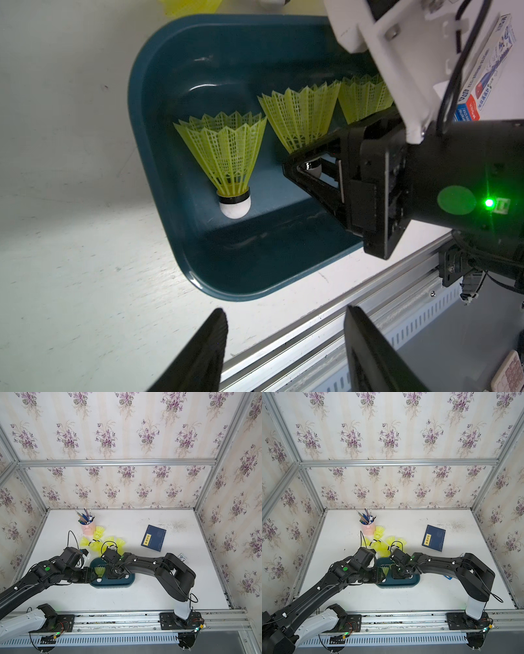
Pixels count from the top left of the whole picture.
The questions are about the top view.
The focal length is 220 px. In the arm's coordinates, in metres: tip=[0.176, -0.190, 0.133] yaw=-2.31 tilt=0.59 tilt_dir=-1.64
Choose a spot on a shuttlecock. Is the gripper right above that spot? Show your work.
Shuttlecock: pixel (300, 115)
Going straight down, the gripper lands at: (229, 239)
Gap right in the image ≈ 0.045 m
Gap up in the image ≈ 0.096 m
Image right, in the arm's axes = (cos(yaw), sin(yaw)) = (cos(-2.31), sin(-2.31)) = (-0.674, -0.739)
Image up, in the arm's axes = (-sin(yaw), cos(yaw)) = (0.739, -0.674)
Move = gap right · image right + gap up · image up = 0.045 · (-0.674, -0.739) + 0.096 · (0.739, -0.674) = (0.041, -0.098) m
New position = tip + move = (0.176, -0.190) + (0.041, -0.098) = (0.217, -0.288) m
Distance to move = √(0.041² + (-0.098)²) = 0.106 m
Lined up (within 0.02 m)? 0.106 ≥ 0.02, so no
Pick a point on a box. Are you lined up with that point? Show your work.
Box: pixel (138, 102)
Going straight down, the gripper lands at: (229, 239)
Gap right in the image ≈ -0.054 m
Gap up in the image ≈ 0.090 m
Image right, in the arm's axes = (cos(yaw), sin(yaw)) = (cos(-2.31), sin(-2.31)) = (-0.674, -0.739)
Image up, in the arm's axes = (-sin(yaw), cos(yaw)) = (0.739, -0.674)
Move = gap right · image right + gap up · image up = -0.054 · (-0.674, -0.739) + 0.090 · (0.739, -0.674) = (0.103, -0.021) m
New position = tip + move = (0.176, -0.190) + (0.103, -0.021) = (0.279, -0.211) m
Distance to move = √(0.103² + (-0.021)²) = 0.105 m
Lined up (within 0.02 m)? 0.105 ≥ 0.02, so no
